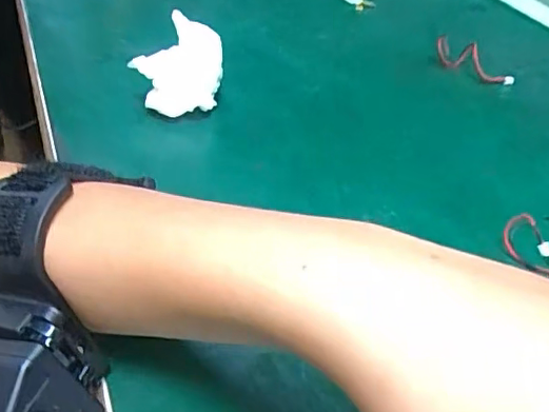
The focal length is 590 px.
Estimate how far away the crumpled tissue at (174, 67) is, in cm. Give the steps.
Edges: (175, 9), (175, 119)
Real size: about 6.3 cm
Size in the image = 119 - 9 = 110 px
Distance from the camera = focal length * real size / size in the image = 590 * 6.3 / 110 = 33.8 cm
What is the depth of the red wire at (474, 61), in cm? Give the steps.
Edges: (436, 45), (514, 78)
Real size: about 5.8 cm
Size in the image = sqrt((514 - 436)^2 + (78 - 45)^2) = 85 px
Distance from the camera = focal length * real size / size in the image = 590 * 5.8 / 85 = 40.3 cm
